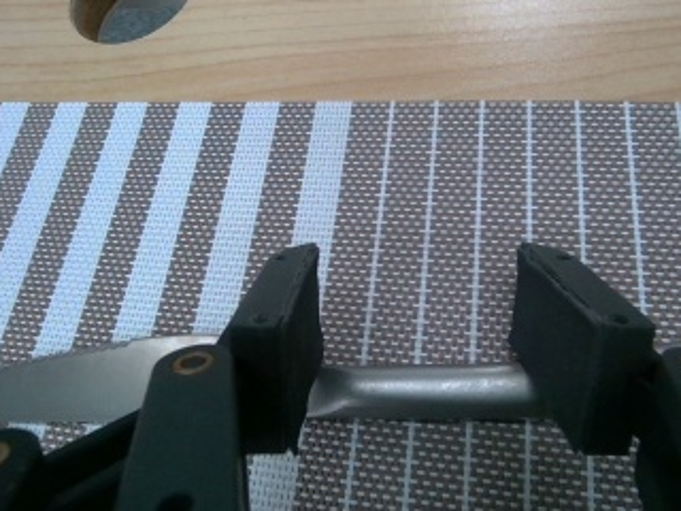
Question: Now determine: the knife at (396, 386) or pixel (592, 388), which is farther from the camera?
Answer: the knife at (396, 386)

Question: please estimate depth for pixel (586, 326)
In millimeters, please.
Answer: 66 millimeters

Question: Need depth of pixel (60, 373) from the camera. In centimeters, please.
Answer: 11.6 centimeters

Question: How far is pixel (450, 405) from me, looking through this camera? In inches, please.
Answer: 4.0 inches

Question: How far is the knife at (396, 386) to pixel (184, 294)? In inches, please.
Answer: 2.5 inches

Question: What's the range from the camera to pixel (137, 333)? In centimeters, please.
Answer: 12.8 centimeters

